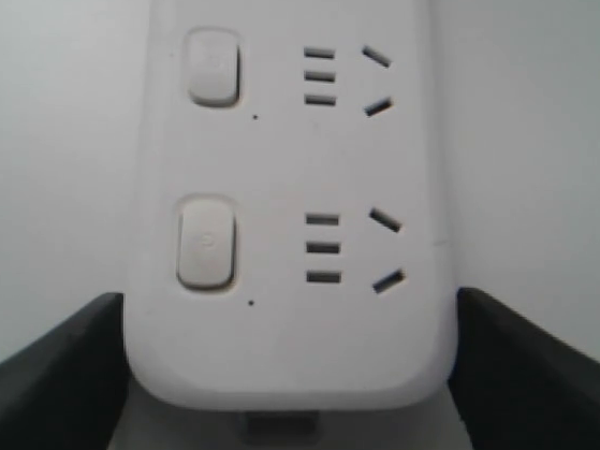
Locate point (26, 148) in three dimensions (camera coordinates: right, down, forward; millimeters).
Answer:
(-71, -20, 136)

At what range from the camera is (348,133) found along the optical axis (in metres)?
0.120

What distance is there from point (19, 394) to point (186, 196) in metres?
0.048

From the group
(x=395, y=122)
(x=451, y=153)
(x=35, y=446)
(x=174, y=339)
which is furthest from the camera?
(x=451, y=153)

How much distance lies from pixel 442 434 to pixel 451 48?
0.368 feet

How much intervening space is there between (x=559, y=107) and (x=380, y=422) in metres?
0.110

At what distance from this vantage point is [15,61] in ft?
0.465

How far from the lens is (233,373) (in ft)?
0.334

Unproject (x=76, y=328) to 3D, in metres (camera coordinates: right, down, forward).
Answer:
(-0.042, 0.019, 0.099)

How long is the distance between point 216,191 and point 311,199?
20 mm

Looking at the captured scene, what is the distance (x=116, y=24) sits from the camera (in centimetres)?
15.0

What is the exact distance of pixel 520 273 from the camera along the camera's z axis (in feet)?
0.494

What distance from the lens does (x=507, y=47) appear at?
0.558ft

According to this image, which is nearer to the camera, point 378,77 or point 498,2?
point 378,77

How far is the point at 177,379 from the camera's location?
100 millimetres

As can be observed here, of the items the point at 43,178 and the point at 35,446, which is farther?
the point at 43,178

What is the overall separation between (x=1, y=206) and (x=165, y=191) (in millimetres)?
52

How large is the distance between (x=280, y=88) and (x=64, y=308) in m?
0.074

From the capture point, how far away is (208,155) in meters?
0.113

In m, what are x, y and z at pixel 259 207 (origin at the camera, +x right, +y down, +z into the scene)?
(-0.009, -0.004, 0.111)

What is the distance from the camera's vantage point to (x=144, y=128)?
0.115 metres

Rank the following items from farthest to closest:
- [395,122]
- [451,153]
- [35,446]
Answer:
1. [451,153]
2. [395,122]
3. [35,446]
